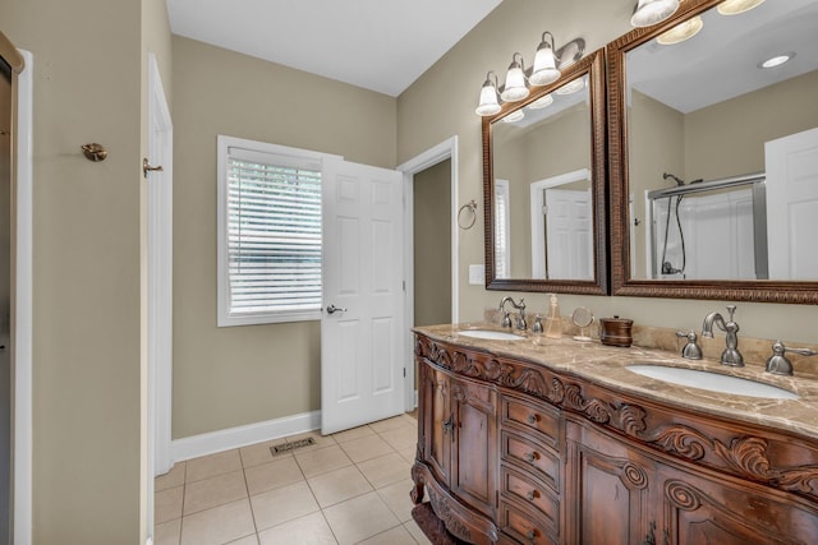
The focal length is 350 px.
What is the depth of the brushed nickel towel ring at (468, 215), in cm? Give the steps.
Edges: (469, 201), (467, 230)
True size ≈ 19.3 cm
Size in pixels = √((469 − 467)² + (230 − 201)²) = 29 px
Distance = focal length × true size / size in pixels = 350 × 19.3 / 29 = 232.9 cm
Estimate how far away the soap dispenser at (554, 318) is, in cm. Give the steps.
Edges: (553, 293), (553, 338)
True size ≈ 20.7 cm
Size in pixels = 338 − 293 = 45 px
Distance = focal length × true size / size in pixels = 350 × 20.7 / 45 = 161.0 cm
